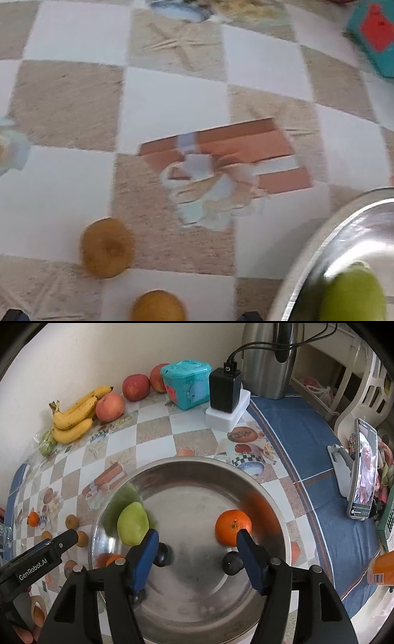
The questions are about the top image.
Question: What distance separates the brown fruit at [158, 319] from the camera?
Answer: Roughly 134 mm.

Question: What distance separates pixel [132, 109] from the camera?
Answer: Roughly 201 mm.

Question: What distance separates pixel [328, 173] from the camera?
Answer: Roughly 220 mm.

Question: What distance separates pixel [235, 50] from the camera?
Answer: Roughly 247 mm.

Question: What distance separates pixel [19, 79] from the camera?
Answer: Roughly 192 mm.

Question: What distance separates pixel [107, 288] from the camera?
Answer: Roughly 153 mm.

